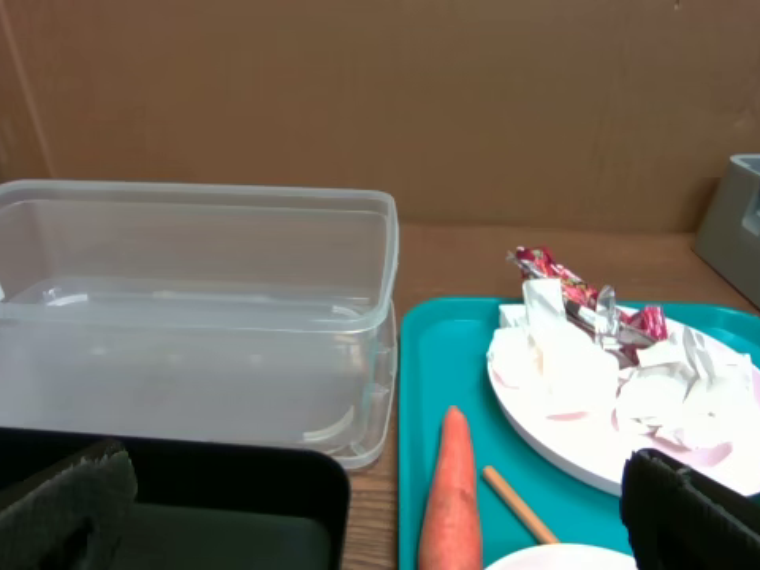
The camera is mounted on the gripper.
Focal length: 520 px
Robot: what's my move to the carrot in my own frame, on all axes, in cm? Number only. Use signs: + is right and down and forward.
(+3.3, +13.4, +9.2)

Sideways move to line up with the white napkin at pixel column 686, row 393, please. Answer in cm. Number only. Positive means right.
+19.4

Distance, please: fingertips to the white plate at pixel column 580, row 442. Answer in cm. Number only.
25.4

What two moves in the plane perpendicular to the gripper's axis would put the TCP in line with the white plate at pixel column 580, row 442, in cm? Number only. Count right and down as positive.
(+12.1, +14.9)

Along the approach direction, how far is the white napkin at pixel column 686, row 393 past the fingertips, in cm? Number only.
19.0

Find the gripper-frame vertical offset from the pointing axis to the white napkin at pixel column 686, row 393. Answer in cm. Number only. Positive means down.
+13.0

